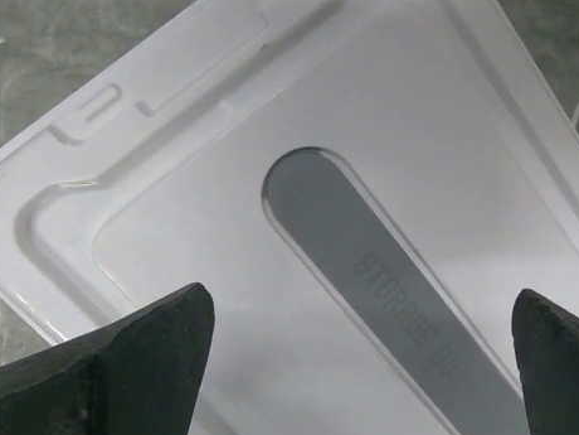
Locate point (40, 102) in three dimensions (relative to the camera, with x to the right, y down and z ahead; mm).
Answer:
(-88, -41, 213)

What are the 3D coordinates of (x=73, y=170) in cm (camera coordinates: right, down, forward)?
(-7.8, -1.7, 21.6)

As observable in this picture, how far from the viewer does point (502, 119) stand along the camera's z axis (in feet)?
0.749

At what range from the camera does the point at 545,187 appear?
0.234 metres

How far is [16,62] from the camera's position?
0.211 meters

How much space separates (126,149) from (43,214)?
1.52 inches

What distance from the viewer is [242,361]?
23.2 centimetres

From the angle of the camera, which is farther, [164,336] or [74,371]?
[164,336]

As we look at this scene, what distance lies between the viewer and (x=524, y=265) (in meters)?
0.238

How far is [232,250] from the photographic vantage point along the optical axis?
0.225 meters

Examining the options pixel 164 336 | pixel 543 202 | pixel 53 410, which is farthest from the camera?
pixel 543 202

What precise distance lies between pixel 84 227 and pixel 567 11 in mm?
219

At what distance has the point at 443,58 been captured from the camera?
22.3 centimetres

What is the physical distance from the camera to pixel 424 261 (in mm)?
233

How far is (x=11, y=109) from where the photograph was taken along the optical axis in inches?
8.37

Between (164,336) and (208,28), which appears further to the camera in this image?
(208,28)

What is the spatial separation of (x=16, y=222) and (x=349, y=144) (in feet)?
0.418

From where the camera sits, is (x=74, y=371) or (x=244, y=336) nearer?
(x=74, y=371)

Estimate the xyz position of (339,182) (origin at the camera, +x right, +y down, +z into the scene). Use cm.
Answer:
(2.1, -1.5, 22.6)

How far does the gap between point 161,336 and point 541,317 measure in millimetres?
83

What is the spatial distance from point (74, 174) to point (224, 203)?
5.4cm

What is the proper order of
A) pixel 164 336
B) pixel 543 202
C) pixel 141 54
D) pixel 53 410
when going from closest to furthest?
pixel 53 410 → pixel 164 336 → pixel 141 54 → pixel 543 202

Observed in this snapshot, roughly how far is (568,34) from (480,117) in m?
0.056
